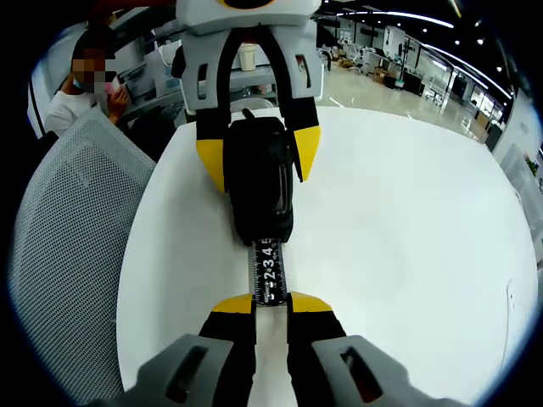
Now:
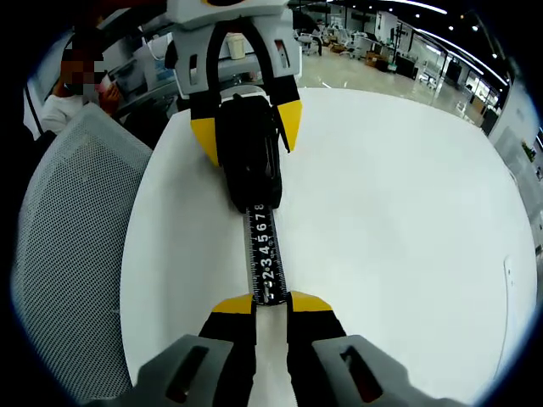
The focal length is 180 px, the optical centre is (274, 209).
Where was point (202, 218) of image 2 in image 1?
[204, 243]
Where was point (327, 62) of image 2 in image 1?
[336, 77]
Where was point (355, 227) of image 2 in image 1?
[362, 261]
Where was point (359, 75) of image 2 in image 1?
[367, 91]
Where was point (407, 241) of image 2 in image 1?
[414, 273]
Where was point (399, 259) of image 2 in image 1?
[404, 293]
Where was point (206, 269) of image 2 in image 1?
[206, 297]
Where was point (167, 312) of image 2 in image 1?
[164, 335]
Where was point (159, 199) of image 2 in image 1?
[160, 217]
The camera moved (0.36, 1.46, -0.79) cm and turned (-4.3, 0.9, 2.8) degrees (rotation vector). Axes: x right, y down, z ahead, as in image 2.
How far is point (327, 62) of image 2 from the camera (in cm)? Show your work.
In image 1: (336, 77)
Lens distortion: too large to triangulate
Depth by eye: about 264.5 cm
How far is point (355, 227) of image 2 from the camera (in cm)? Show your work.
In image 1: (362, 261)
Lens distortion: too large to triangulate
Depth by eye: about 15.5 cm
